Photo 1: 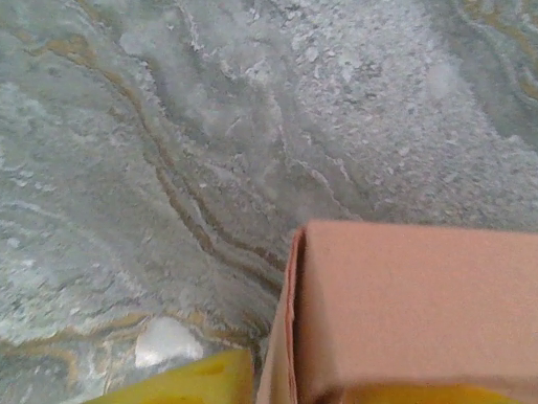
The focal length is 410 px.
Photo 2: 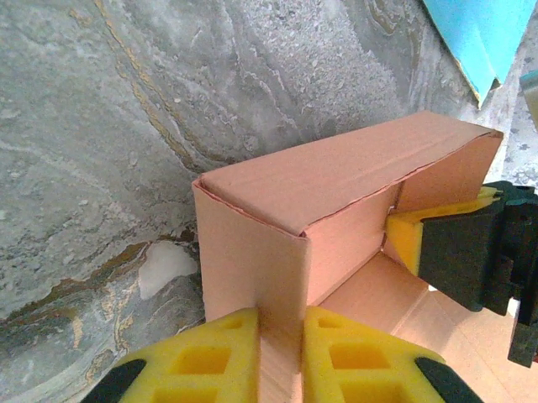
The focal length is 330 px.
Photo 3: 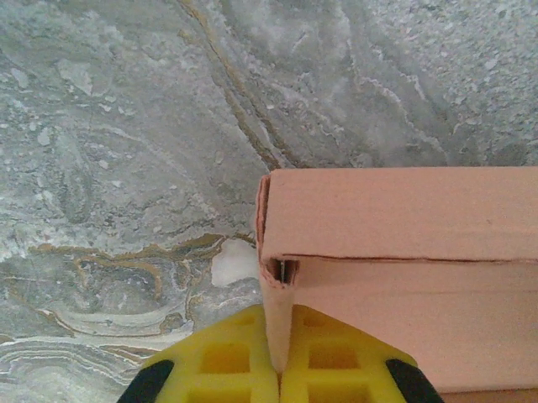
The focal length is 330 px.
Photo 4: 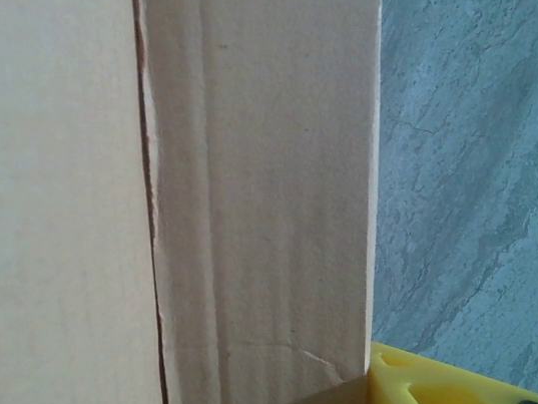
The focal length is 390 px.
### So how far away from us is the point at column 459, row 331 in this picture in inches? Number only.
7.7

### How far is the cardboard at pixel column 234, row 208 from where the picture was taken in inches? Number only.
2.4

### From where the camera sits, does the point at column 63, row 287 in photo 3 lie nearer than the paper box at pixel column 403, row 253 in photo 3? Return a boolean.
False

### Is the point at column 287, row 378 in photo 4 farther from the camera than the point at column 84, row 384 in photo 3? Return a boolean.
False

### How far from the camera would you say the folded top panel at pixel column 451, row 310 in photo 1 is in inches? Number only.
3.0

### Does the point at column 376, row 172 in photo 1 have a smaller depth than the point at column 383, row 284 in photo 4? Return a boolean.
True

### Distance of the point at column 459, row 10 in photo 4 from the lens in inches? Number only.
6.8

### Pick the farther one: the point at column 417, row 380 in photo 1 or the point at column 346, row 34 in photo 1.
point at column 346, row 34 in photo 1

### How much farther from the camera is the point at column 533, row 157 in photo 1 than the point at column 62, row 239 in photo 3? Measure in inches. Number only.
1.9

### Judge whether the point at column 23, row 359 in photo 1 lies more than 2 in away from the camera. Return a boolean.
True

